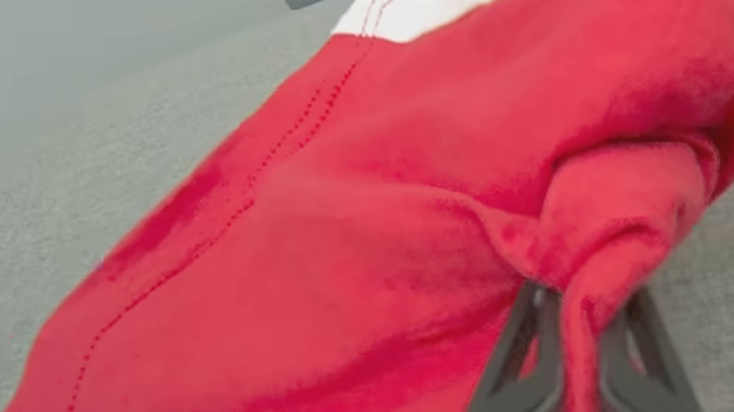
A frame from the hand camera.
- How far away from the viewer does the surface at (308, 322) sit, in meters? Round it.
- Around 0.13m.
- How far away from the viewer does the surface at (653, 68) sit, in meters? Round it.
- Around 0.10m.
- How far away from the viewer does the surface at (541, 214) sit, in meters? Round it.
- Around 0.11m.
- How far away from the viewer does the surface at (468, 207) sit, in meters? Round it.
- Around 0.11m.
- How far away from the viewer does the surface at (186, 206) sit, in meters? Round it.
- Around 0.19m.
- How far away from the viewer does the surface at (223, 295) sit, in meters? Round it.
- Around 0.15m.
